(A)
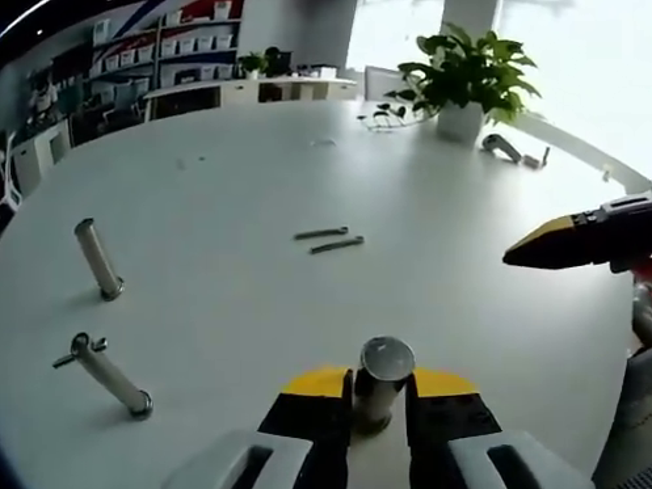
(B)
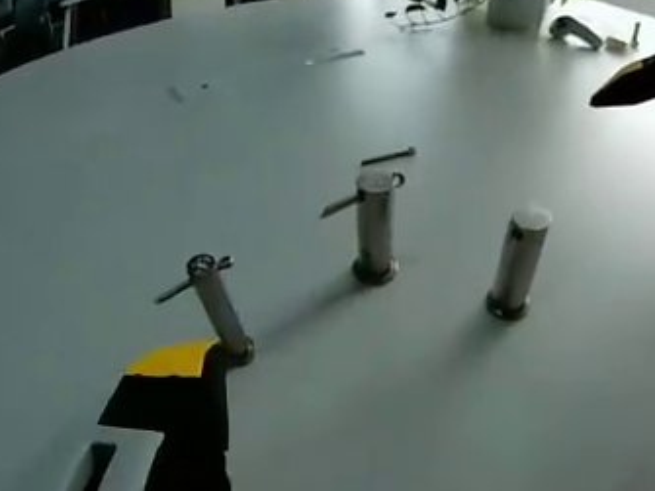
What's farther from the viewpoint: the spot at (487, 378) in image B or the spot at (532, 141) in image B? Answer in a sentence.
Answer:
Between the spot at (532, 141) in image B and the spot at (487, 378) in image B, the one that lies farther from the camera is the spot at (532, 141) in image B.
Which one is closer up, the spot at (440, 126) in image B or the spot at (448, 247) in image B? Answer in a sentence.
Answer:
Between the spot at (440, 126) in image B and the spot at (448, 247) in image B, the one closer to the camera is the spot at (448, 247) in image B.
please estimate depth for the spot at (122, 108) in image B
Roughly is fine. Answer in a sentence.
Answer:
The spot at (122, 108) in image B sits 0.47 metres from the camera.
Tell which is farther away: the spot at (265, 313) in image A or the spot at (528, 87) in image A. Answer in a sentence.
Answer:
Of the spot at (265, 313) in image A and the spot at (528, 87) in image A, the one with the larger depth is the spot at (528, 87) in image A.
